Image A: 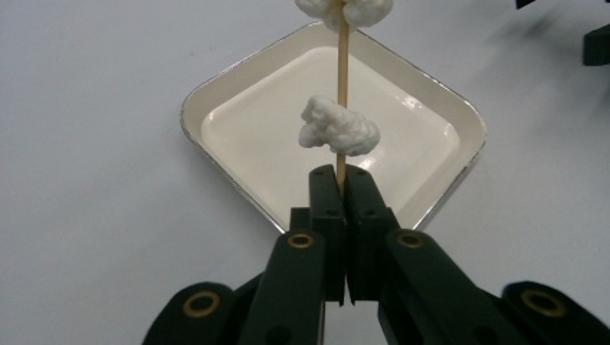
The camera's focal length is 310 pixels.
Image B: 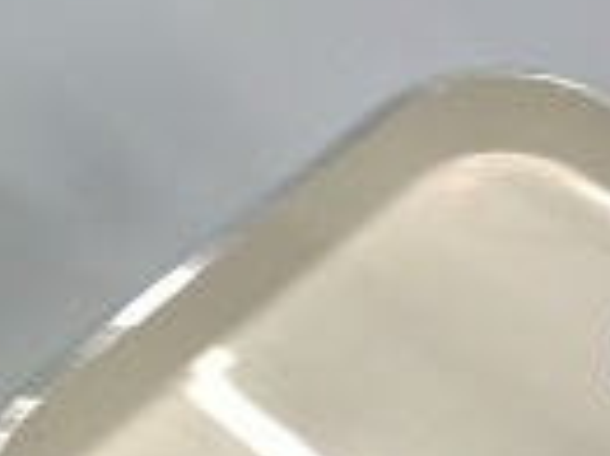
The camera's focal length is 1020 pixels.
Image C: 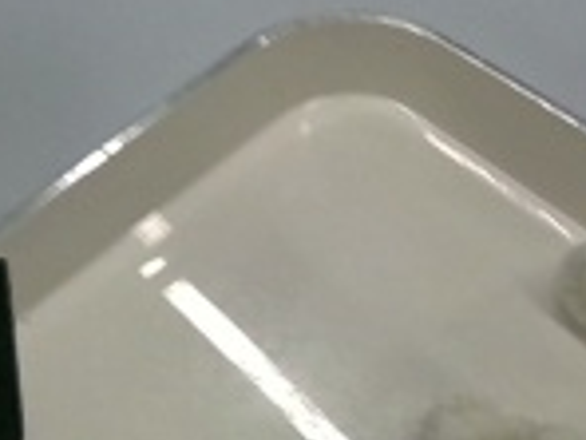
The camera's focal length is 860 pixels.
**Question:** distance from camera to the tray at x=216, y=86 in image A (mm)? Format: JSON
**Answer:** {"value_mm": 200}

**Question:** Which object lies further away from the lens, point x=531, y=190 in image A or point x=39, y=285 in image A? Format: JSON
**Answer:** {"value": "point x=531, y=190 in image A"}

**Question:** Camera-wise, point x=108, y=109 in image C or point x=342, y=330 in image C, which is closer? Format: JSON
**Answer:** {"value": "point x=342, y=330 in image C"}

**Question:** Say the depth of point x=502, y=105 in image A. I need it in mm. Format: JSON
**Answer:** {"value_mm": 233}

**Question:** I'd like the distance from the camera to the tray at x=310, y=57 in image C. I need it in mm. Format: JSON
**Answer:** {"value_mm": 189}

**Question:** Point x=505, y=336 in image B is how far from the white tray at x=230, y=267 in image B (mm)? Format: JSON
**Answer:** {"value_mm": 53}

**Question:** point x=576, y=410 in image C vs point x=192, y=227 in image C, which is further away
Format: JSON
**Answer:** {"value": "point x=192, y=227 in image C"}

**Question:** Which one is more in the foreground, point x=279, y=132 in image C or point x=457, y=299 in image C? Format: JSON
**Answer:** {"value": "point x=457, y=299 in image C"}

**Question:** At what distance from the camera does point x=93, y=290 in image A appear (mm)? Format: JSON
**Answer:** {"value_mm": 148}

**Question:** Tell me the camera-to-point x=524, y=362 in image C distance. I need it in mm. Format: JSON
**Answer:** {"value_mm": 153}

